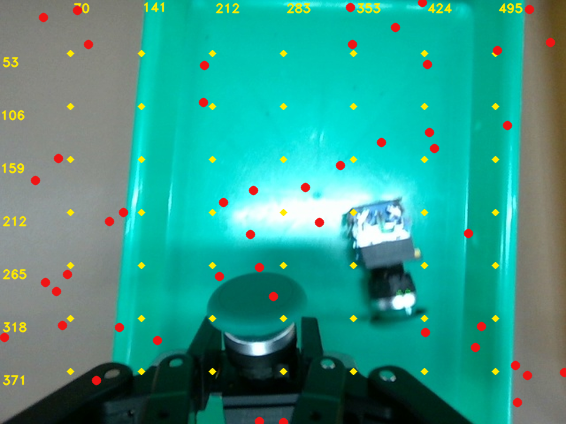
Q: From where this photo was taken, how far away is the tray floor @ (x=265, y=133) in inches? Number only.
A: 9.7
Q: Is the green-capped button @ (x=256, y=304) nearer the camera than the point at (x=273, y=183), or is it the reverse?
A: green-capped button @ (x=256, y=304)
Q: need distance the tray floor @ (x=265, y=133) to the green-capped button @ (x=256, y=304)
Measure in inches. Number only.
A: 5.9
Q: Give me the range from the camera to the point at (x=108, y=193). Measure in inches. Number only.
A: 9.8
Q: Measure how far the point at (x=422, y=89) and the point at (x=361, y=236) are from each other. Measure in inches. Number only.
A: 4.7
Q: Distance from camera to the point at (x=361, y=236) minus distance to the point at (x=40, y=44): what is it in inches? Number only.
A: -1.8
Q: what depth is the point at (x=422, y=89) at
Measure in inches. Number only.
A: 9.6
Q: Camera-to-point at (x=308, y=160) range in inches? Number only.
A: 9.6
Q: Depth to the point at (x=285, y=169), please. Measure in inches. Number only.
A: 9.6
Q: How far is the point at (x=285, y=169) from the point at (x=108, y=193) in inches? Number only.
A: 5.2
